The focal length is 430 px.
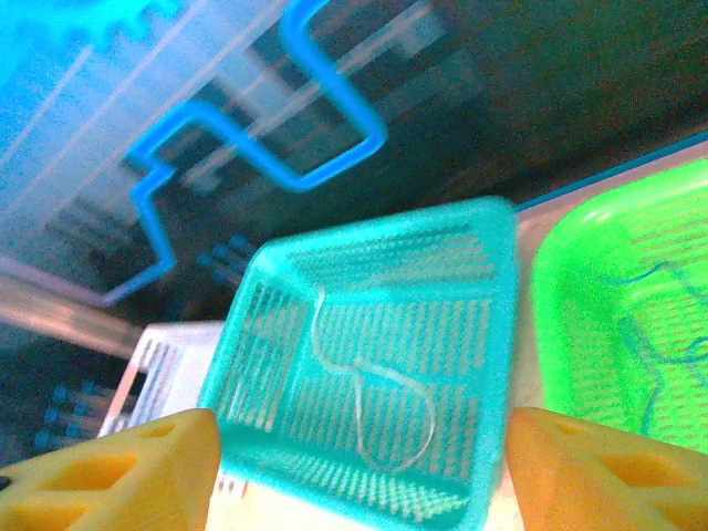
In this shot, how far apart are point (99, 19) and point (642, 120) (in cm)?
46.6

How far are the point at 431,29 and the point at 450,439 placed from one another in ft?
1.136

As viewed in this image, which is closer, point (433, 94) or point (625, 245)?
point (625, 245)

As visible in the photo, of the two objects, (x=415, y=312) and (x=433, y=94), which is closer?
(x=433, y=94)

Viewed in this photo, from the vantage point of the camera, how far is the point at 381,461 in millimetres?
425

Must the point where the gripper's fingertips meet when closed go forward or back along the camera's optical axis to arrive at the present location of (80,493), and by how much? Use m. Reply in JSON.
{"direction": "back", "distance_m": 0.033}

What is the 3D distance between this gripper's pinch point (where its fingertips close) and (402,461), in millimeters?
354

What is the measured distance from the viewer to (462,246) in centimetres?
41.3

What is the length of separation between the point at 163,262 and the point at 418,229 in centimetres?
40.1

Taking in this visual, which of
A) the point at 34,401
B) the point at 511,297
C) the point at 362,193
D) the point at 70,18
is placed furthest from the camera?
the point at 34,401

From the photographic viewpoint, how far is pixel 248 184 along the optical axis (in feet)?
1.579

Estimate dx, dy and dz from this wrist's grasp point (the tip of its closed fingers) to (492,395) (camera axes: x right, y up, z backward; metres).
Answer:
(0.088, -0.048, -0.190)

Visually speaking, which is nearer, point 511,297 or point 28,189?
point 511,297

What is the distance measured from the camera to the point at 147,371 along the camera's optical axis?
72.0 cm

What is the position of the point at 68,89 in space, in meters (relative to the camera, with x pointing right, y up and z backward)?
(-0.261, 0.165, -0.390)

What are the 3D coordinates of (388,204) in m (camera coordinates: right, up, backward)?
(0.038, 0.075, -0.496)

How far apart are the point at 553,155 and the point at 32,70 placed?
48.5cm

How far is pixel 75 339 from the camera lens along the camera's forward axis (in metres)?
0.763

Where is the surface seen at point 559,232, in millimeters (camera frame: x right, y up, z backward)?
(149, 27, -316)

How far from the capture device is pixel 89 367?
0.772m

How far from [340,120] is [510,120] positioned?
156mm

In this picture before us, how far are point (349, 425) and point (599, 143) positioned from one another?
1.251 feet

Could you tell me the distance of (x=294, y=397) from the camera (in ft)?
1.772

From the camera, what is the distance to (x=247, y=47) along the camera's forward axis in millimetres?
348

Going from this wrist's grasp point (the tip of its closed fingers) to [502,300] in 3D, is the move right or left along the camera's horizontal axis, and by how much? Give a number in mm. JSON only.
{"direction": "right", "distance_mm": 104}

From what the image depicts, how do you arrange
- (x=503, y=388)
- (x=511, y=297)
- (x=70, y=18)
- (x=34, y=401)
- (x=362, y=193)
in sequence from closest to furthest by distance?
1. (x=503, y=388)
2. (x=511, y=297)
3. (x=70, y=18)
4. (x=362, y=193)
5. (x=34, y=401)

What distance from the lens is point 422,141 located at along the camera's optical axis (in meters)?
0.419
